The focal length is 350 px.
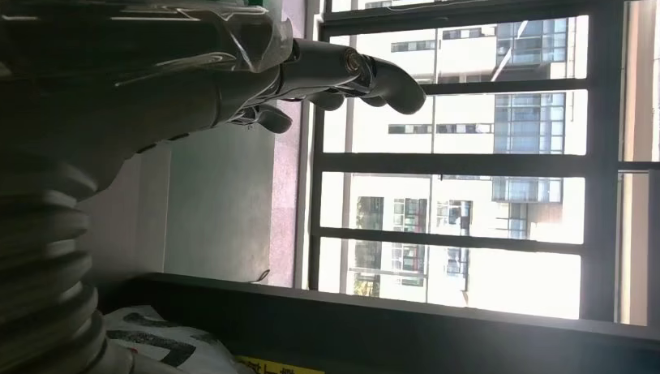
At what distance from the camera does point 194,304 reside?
1.133 feet

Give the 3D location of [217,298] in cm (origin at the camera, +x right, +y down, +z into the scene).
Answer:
(-10.9, 10.9, 33.9)

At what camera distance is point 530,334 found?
26.9 cm

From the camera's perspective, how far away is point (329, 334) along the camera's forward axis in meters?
0.310

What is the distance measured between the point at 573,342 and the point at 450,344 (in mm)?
91

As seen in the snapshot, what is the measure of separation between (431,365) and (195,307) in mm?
228

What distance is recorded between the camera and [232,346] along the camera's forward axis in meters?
0.331

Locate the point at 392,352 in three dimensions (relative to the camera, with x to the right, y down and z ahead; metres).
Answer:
(0.053, 0.142, 0.296)

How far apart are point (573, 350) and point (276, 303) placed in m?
0.245

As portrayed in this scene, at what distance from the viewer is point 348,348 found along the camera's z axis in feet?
1.003

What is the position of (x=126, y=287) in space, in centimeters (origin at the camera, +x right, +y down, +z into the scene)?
(-21.2, 10.4, 36.1)

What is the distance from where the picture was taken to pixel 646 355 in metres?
0.249

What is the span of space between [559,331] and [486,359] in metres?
0.059

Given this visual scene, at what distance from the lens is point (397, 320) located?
0.973 feet

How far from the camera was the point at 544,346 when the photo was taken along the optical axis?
0.266 metres

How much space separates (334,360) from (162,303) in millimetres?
185

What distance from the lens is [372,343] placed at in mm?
301
